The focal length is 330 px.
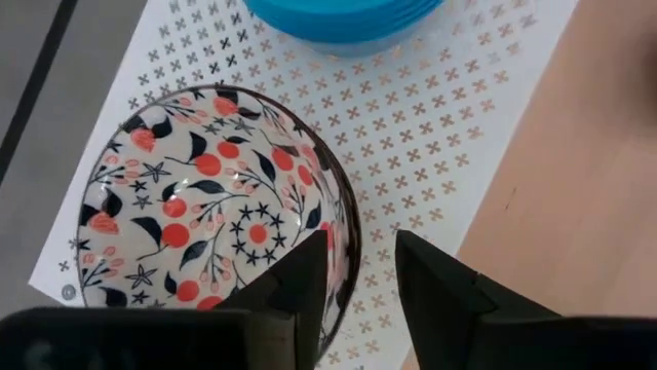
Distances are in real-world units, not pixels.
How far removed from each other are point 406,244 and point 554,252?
29.4 centimetres

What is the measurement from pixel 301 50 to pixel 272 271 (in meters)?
0.151

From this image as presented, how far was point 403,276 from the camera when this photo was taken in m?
0.101

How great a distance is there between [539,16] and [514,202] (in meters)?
0.193

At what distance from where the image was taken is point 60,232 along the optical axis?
0.673 ft

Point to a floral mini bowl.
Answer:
(215,206)

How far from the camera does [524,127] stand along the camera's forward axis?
32.1 centimetres

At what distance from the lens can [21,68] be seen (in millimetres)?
501

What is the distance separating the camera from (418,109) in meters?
0.181

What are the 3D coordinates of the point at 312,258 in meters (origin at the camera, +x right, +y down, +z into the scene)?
(-0.005, 0.018, 0.084)

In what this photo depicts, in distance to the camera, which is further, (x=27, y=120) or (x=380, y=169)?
(x=27, y=120)

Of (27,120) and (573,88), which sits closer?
(573,88)

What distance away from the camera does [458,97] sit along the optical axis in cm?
17.8

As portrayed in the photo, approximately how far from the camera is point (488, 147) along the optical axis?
0.577 feet

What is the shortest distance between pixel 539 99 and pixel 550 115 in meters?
0.019

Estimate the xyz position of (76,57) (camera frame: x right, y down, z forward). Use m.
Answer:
(-0.378, -0.195, 0.487)

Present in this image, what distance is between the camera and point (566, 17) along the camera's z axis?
17.2 cm

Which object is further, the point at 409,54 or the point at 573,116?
the point at 573,116
